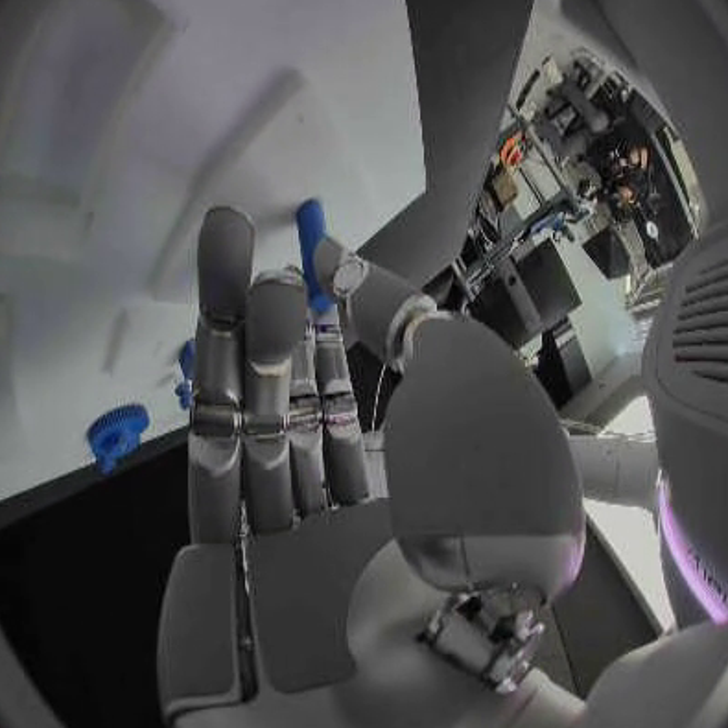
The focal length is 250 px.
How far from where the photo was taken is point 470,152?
0.624 ft

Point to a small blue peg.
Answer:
[314,244]

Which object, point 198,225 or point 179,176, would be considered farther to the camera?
point 198,225

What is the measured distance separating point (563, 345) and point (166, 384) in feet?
12.29

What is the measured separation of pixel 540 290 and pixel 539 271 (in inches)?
2.89

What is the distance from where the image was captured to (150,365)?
0.14 m

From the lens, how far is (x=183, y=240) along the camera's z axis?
3.57 inches

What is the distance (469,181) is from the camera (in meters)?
0.24

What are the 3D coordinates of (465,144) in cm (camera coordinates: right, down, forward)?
(8.9, -15.6, 17.5)

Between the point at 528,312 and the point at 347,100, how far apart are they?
1153mm

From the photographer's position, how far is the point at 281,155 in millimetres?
91

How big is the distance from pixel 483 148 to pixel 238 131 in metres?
0.23

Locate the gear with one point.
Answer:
(117, 434)

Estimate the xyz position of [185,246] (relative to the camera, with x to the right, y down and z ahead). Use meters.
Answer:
(-0.084, -0.044, 0.094)

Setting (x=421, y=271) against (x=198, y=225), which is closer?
(x=198, y=225)

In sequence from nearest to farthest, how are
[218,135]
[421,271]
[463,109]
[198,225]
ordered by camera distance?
1. [218,135]
2. [198,225]
3. [463,109]
4. [421,271]

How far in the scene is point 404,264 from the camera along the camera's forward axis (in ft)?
1.21

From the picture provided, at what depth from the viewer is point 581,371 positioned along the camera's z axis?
2.58 meters

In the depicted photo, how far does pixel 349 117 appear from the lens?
9.6 cm
